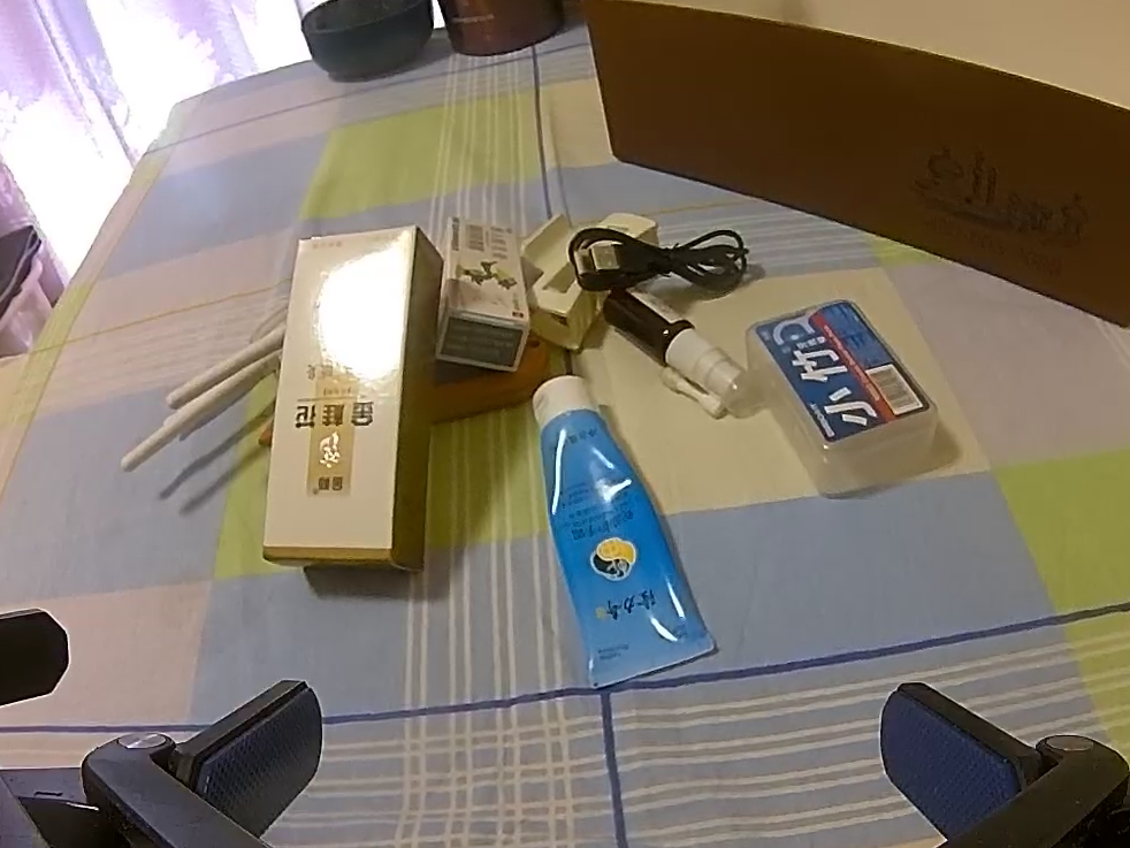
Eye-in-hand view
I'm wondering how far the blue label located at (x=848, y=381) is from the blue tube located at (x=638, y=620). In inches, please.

5.1 in

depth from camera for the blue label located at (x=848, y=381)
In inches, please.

13.4 in

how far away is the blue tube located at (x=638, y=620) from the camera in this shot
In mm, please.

317 mm

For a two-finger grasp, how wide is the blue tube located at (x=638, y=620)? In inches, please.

1.6 in

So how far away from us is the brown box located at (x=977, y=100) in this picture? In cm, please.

34.3 cm

